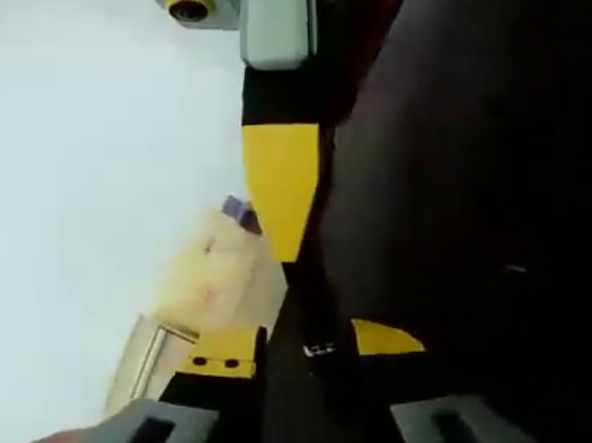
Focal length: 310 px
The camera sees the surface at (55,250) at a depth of 43.8 centimeters.
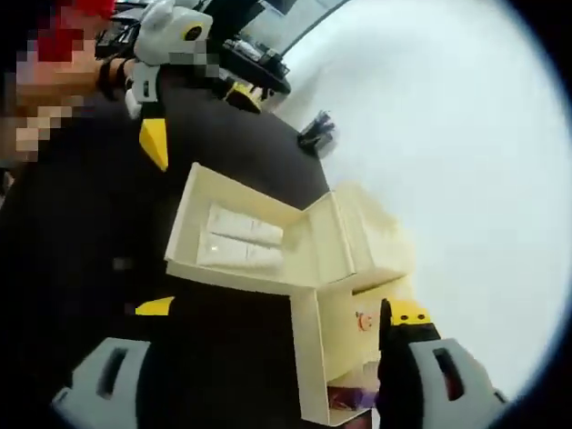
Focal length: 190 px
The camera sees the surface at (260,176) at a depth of 39.1 centimeters.
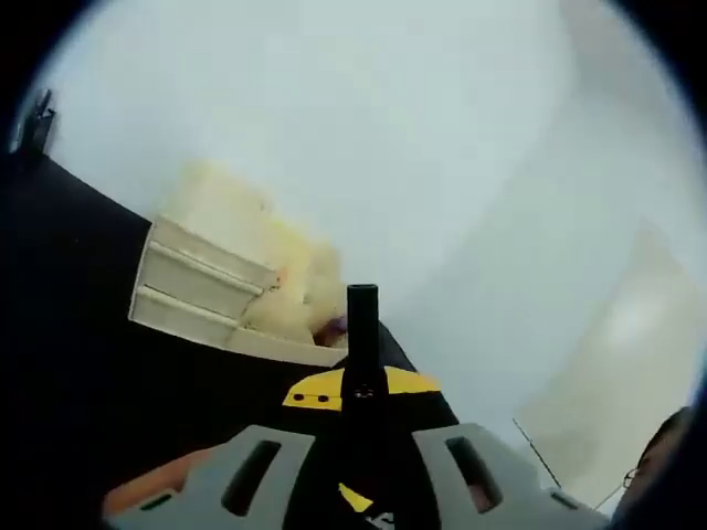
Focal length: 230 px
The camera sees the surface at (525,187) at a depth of 59.4 centimeters.
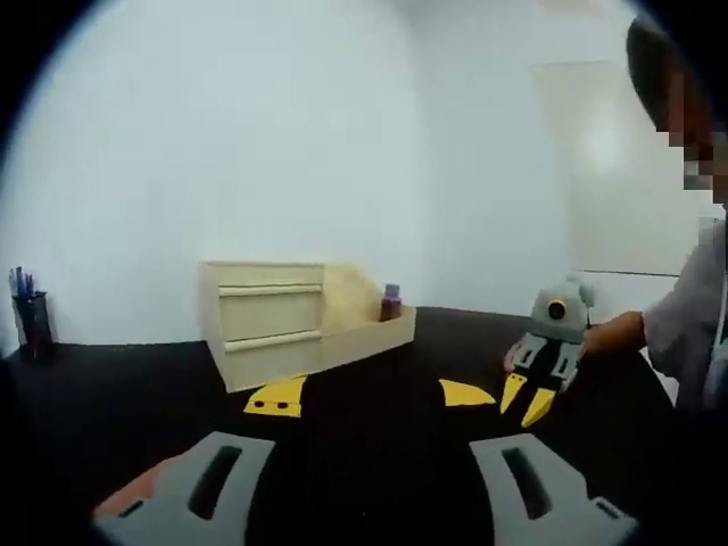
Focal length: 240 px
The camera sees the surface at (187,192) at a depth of 32.7 centimeters.
